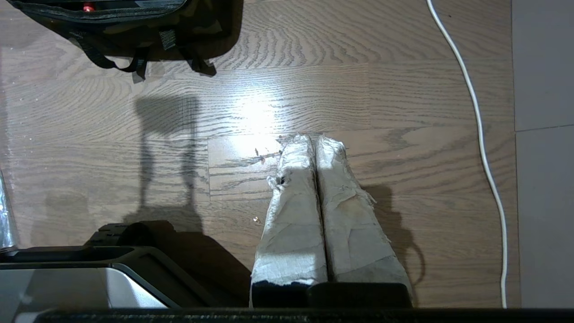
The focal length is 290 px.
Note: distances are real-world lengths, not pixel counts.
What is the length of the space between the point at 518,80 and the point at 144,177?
75.1cm

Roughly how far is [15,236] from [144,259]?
46.0cm

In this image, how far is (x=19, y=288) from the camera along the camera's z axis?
0.339 metres

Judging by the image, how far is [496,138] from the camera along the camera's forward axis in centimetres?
55.3

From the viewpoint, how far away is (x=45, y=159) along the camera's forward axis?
60.3 cm

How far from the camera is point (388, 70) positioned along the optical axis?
56.0 centimetres

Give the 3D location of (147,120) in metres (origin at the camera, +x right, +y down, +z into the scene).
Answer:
(-0.287, -0.090, 0.589)

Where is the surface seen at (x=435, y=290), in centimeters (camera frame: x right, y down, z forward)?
(29.5, 25.1, 57.3)

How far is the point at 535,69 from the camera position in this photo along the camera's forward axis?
498 millimetres

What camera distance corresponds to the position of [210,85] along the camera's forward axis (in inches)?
22.87

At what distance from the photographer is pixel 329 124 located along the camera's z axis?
0.569 metres

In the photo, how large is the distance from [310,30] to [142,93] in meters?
0.363

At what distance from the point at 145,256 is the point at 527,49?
27.98 inches

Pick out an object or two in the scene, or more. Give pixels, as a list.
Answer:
- white cable [482,148]

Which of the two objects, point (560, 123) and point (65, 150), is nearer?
point (560, 123)

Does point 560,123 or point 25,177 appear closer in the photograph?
point 560,123

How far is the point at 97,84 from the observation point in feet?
1.947
